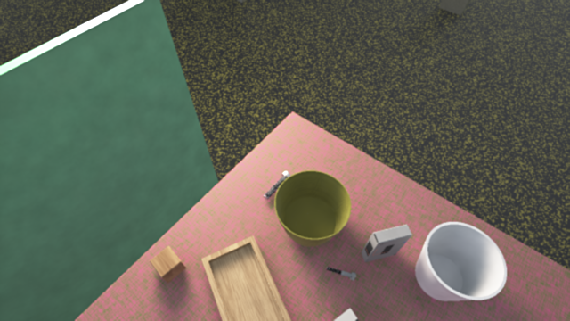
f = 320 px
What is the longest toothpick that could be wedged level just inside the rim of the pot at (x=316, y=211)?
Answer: 10 centimeters
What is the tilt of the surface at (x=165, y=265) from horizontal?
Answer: 0 deg
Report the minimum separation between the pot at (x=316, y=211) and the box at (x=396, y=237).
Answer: 3 centimeters
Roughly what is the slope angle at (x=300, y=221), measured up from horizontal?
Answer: 0 deg
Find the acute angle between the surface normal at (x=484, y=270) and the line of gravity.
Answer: 79 deg
